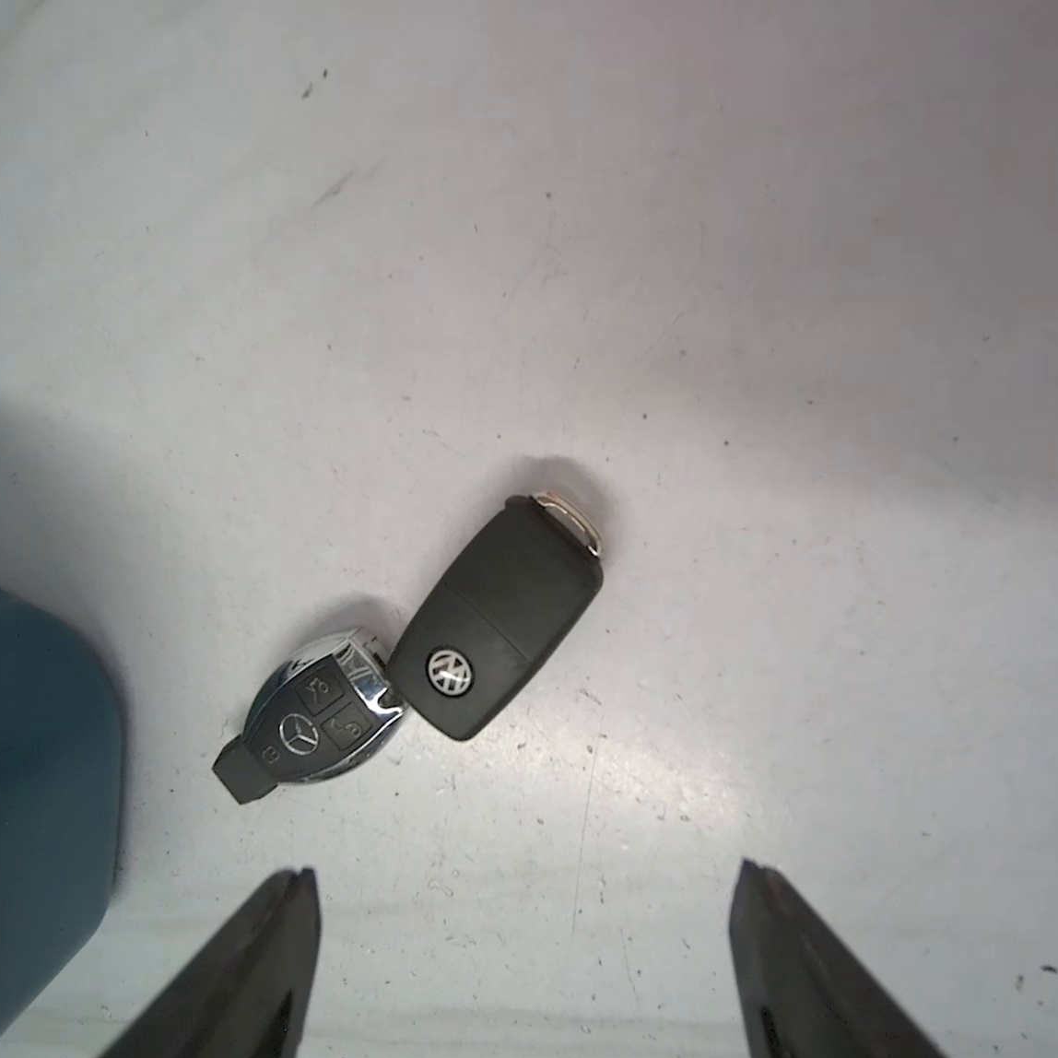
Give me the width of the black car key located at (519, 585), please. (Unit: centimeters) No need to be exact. It measures about 3 cm.
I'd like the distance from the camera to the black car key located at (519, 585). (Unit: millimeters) 154 mm or so.
